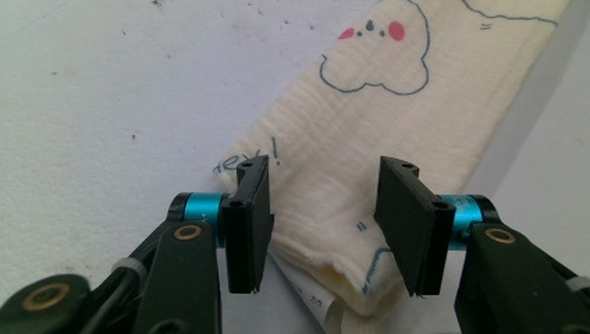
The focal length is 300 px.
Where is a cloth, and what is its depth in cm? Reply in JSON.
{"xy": [404, 93], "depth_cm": 12.9}
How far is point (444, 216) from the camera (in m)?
0.067
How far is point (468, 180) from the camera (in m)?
0.111
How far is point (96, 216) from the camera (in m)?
0.115
